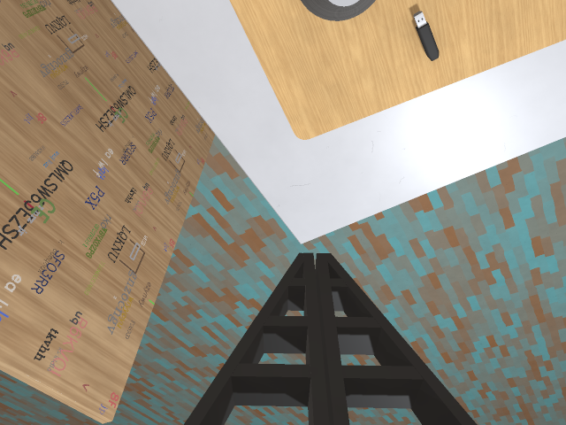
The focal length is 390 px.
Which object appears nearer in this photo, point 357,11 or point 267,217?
point 357,11

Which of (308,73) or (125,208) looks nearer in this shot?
(308,73)

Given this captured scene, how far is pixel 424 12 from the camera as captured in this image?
377mm

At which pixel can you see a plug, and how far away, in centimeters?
(426, 36), 38.0 centimeters

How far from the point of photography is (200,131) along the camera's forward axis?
1.12 metres

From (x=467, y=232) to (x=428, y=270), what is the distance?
9.94 inches

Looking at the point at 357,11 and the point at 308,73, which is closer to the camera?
the point at 357,11

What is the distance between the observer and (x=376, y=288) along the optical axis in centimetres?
184.1

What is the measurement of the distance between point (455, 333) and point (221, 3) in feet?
6.83

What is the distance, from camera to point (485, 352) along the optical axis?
7.019ft

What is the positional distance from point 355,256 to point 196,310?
872 mm

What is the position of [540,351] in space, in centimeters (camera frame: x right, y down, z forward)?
(137.3, 74.3, 211.3)

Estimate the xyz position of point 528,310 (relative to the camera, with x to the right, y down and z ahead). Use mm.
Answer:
(1176, 469, 1900)

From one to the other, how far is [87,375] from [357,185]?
1.482 ft

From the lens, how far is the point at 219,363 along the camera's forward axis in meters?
2.32

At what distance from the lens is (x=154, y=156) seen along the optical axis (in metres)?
0.88

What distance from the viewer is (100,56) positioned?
84.5cm

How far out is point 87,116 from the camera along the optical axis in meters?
0.74
